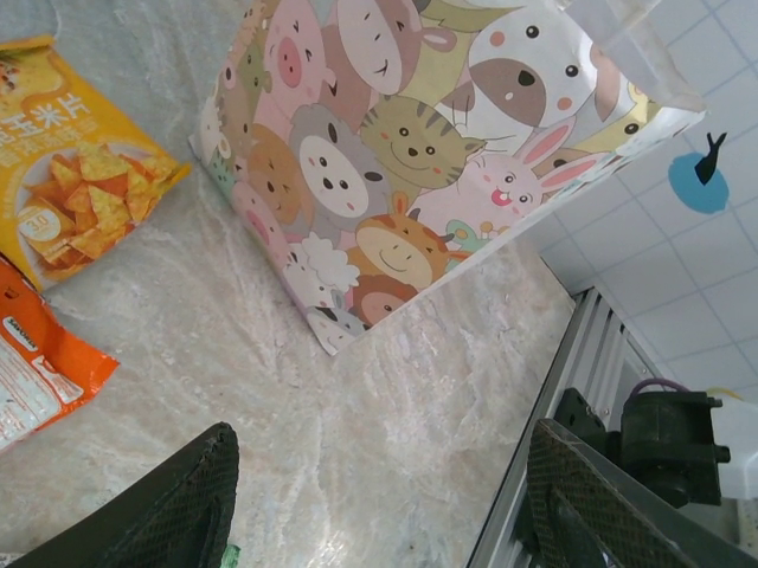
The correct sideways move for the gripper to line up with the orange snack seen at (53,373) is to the left.
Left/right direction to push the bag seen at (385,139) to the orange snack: left.
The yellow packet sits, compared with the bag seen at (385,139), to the left in the photo.
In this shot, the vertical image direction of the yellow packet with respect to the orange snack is up.
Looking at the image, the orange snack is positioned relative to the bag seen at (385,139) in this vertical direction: down.
